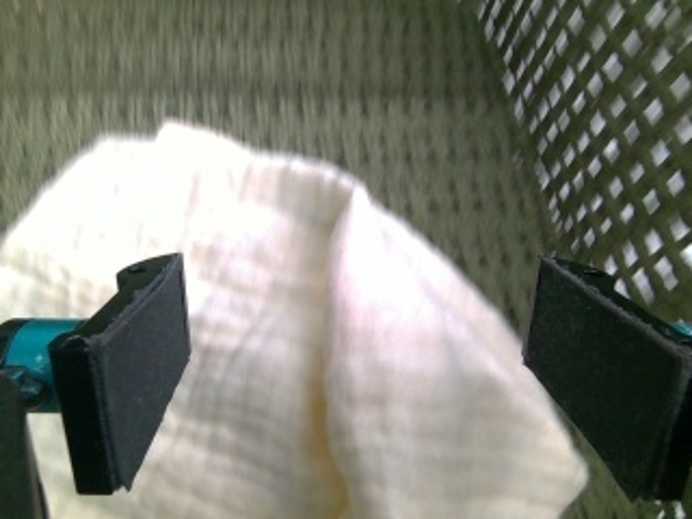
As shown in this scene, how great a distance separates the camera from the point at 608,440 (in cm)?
7.7

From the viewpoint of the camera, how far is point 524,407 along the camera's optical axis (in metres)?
0.169

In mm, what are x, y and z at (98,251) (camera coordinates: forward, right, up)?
(171, -94, 3)

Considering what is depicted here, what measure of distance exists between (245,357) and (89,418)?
105 millimetres

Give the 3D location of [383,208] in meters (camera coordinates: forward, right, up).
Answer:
(0.198, 0.015, 0.021)

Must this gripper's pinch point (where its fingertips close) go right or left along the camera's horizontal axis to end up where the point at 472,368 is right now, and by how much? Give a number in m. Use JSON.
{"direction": "right", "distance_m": 0.045}

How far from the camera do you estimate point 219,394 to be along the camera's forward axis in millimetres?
161

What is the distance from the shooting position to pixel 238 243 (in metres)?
0.183

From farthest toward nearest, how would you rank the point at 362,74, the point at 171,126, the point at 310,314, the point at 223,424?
the point at 362,74 → the point at 171,126 → the point at 310,314 → the point at 223,424

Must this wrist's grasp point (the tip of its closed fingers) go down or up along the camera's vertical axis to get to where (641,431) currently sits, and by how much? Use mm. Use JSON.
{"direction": "down", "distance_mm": 17}

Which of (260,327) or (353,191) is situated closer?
(260,327)

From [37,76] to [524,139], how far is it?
22.4 centimetres

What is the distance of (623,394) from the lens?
7.4 cm

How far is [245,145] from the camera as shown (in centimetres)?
20.2

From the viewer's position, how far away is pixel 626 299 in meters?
0.082

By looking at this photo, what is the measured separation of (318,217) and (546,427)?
11.3cm

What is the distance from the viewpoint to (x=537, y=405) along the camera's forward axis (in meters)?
0.170

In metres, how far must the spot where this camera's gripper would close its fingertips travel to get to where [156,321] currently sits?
0.048

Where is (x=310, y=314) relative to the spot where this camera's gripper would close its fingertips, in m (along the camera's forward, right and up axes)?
(0.064, -0.015, -0.013)

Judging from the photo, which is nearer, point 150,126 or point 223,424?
point 223,424

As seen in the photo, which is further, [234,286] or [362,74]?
[362,74]

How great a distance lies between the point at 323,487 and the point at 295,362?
0.042 m

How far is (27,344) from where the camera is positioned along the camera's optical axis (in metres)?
0.072

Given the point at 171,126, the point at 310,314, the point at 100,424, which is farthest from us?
the point at 171,126

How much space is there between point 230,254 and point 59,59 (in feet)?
0.405

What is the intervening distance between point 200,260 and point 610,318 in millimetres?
141

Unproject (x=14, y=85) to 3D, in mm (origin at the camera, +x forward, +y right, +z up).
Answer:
(192, -144, 75)
